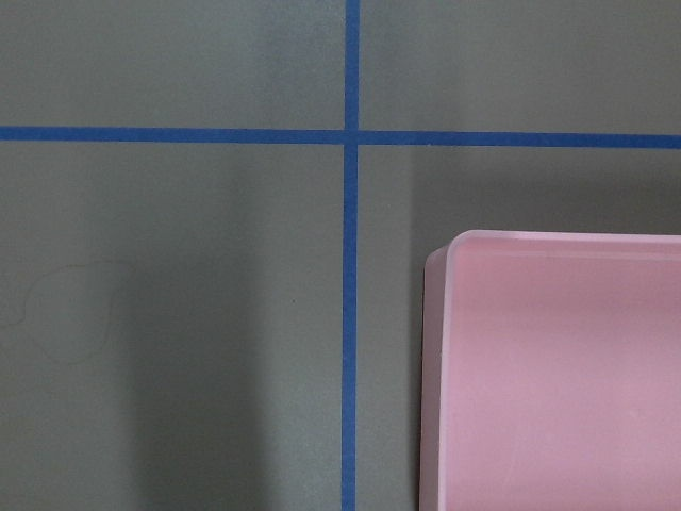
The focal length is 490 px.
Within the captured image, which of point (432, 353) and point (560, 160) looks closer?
point (432, 353)

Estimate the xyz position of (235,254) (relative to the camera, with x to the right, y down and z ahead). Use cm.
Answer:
(-7.6, 0.1, 35.2)

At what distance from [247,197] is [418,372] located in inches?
6.93

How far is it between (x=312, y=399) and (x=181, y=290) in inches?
4.81

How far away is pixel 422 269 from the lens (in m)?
0.36

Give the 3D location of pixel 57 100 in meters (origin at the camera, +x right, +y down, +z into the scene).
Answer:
(-0.201, -0.109, 0.347)

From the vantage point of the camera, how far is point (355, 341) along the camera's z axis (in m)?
0.35

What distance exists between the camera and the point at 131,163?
34.9cm

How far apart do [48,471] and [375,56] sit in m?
0.38

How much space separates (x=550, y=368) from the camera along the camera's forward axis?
35.7cm

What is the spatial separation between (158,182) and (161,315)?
0.10m

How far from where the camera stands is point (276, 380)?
13.89 inches

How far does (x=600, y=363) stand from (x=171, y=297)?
1.028 ft

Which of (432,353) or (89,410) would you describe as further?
(89,410)

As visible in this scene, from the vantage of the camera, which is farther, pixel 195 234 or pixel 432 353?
pixel 195 234

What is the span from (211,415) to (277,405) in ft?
0.16

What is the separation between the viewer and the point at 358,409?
1.164 ft

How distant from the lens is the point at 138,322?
35.0 cm

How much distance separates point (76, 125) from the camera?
34.8 cm

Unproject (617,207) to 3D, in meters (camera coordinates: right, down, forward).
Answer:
(0.202, -0.034, 0.360)

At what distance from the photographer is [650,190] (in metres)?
0.36
